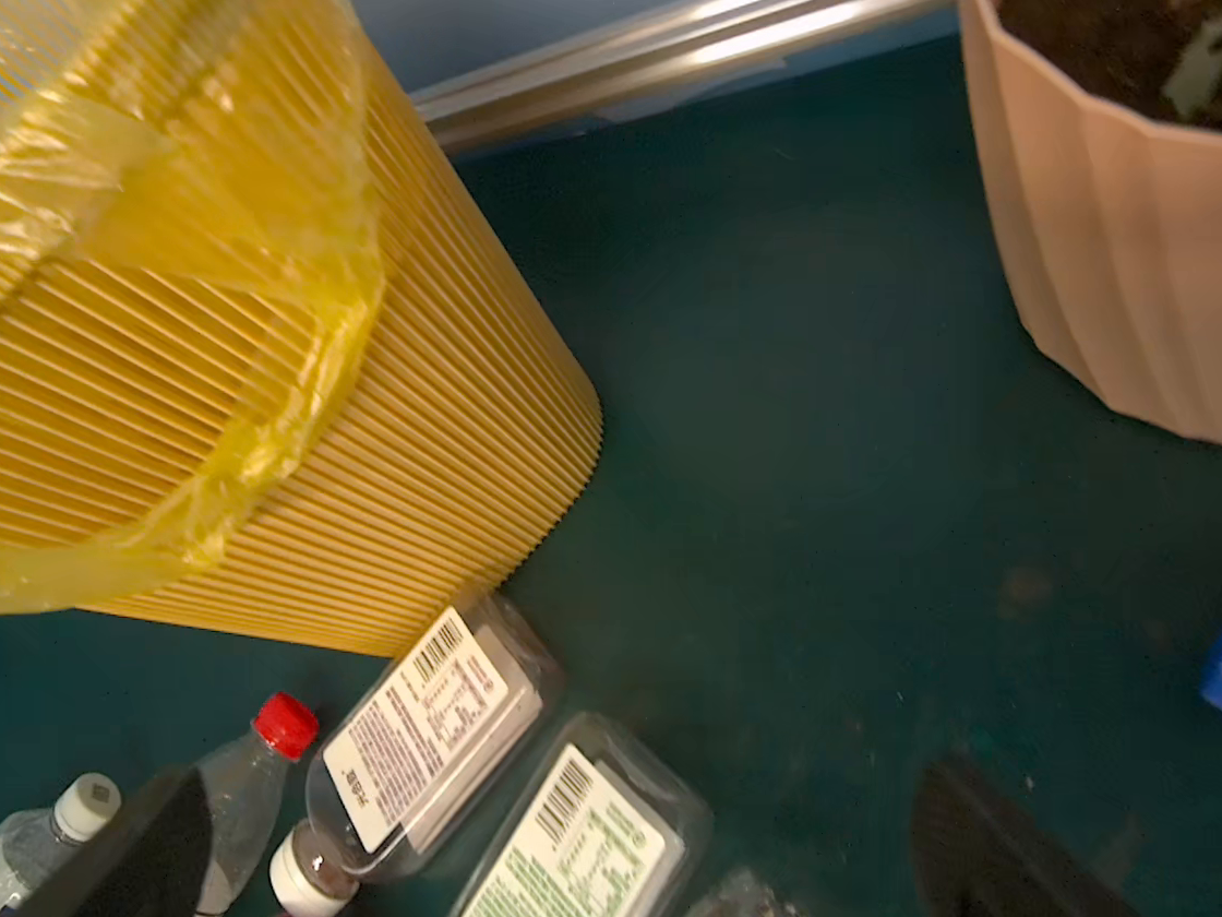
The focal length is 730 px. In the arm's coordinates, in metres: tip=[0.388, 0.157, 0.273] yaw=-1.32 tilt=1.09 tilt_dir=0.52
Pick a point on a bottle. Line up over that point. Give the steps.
Bottle: pixel (445, 716)
Going straight down, the gripper lands at: (815, 842)
Error right in the image ~ -0.150 m
Error up in the image ~ 0.049 m
Image right, in the arm's axes = (cos(yaw), sin(yaw)) = (cos(-1.32), sin(-1.32)) = (0.248, -0.969)
Image up, in the arm's axes = (-sin(yaw), cos(yaw)) = (0.969, 0.248)
Move = error right * image right + error up * image up = -0.150 * (0.248, -0.969) + 0.049 * (0.969, 0.248) = (0.010, 0.158) m
Goal = tip + move = (0.388, 0.157) + (0.010, 0.158) = (0.398, 0.315) m
Distance to move = sqrt(0.010**2 + 0.158**2) = 0.158 m
Lined up already (within 0.02 m)? 0.158 >= 0.02, so no
